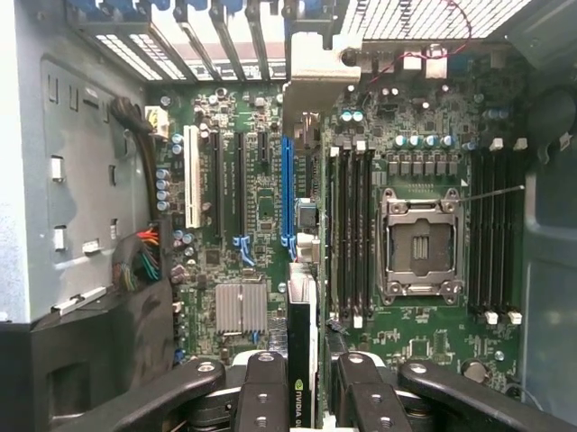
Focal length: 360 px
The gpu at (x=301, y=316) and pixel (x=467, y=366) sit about 259 mm from each other.
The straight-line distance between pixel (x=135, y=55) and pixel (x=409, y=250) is 262 mm.
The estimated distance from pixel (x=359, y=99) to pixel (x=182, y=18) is 160 mm.
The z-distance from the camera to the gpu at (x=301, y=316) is 130 mm.
